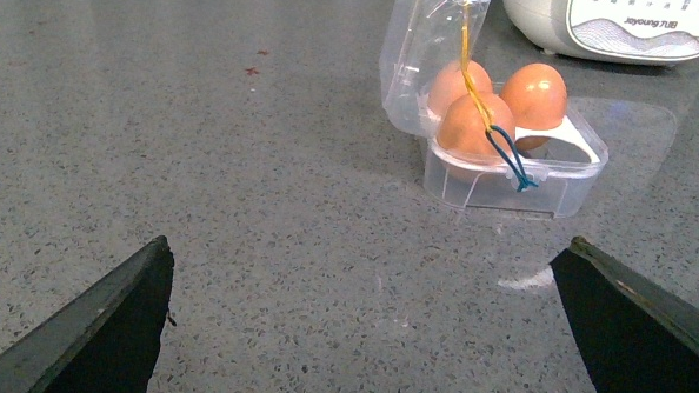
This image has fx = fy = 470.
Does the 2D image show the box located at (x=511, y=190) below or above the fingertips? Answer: above
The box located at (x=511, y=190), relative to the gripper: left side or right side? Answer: right
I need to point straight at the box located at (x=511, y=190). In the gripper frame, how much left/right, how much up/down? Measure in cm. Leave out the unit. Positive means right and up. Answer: [9.6, -7.7]
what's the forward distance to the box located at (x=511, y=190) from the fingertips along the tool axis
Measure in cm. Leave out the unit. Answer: 13.7
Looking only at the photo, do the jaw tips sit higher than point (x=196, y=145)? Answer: no
